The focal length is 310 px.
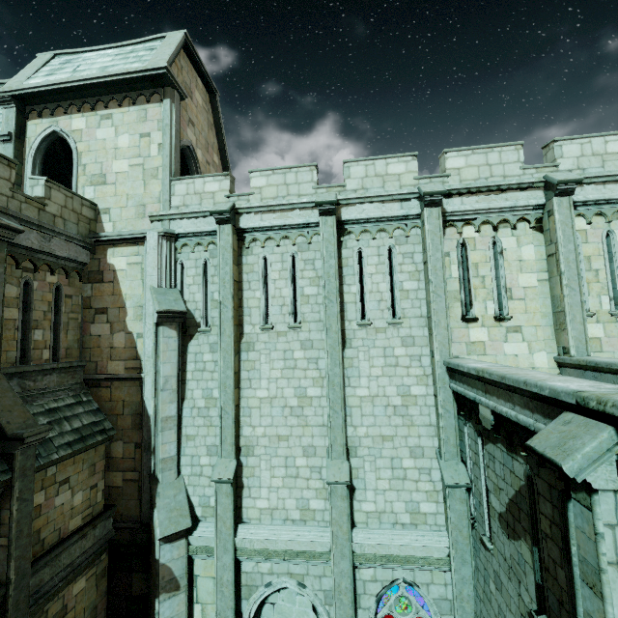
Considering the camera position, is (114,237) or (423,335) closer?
(423,335)

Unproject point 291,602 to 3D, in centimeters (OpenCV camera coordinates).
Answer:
(-54, 885, 934)

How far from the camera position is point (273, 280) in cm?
1042

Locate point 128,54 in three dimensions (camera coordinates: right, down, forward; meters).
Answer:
(-6.99, -9.87, 11.99)

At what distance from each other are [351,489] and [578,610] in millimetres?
6085

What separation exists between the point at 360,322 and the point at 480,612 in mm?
7963

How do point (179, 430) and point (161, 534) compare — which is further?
point (179, 430)

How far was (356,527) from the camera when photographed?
900 centimetres

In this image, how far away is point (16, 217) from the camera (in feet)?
27.5

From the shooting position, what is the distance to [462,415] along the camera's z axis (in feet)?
28.6

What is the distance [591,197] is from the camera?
9180 mm

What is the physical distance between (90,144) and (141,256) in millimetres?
4918

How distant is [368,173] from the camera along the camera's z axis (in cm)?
1011

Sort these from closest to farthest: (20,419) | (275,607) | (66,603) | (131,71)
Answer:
1. (20,419)
2. (66,603)
3. (275,607)
4. (131,71)

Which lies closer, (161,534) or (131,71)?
(161,534)

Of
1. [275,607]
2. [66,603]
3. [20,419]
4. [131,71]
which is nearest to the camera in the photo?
[20,419]

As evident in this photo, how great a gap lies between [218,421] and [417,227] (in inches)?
354

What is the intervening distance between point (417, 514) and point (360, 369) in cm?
435

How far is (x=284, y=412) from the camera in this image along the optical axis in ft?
32.2

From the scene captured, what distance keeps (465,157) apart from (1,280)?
13671 millimetres

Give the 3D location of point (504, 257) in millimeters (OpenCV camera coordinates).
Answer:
(6076, -1605, 9602)

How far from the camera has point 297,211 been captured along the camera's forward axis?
10305 mm

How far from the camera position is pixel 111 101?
11602mm
